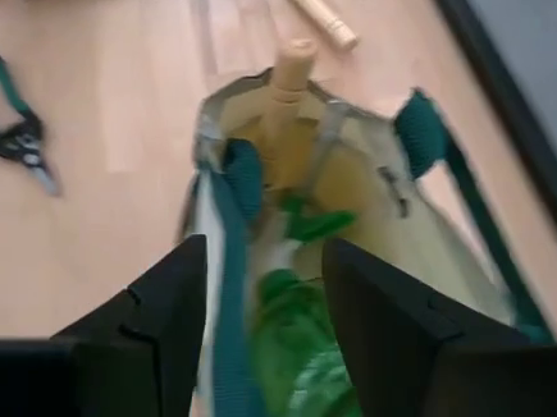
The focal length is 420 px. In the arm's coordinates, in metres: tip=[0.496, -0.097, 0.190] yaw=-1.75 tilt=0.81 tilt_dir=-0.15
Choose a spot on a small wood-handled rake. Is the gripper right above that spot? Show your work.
Small wood-handled rake: pixel (310, 1)
Going straight down, the gripper lands at: (254, 336)
Offset right in the picture ≈ 0.059 m
Offset up in the picture ≈ 0.302 m
Picture right, in the arm's axes = (cos(yaw), sin(yaw)) = (cos(-1.75), sin(-1.75)) = (-0.178, -0.984)
Picture up, in the arm's axes = (-sin(yaw), cos(yaw)) = (0.984, -0.178)
Move = offset right * picture right + offset up * picture up = 0.059 * (-0.178, -0.984) + 0.302 * (0.984, -0.178) = (0.287, -0.112) m
Target = tip + move = (0.496, -0.097) + (0.287, -0.112) = (0.783, -0.209) m
Length of the move = sqrt(0.287^2 + (-0.112)^2) = 0.308 m
Lined up (within 0.02 m)? 0.308 >= 0.02, so no
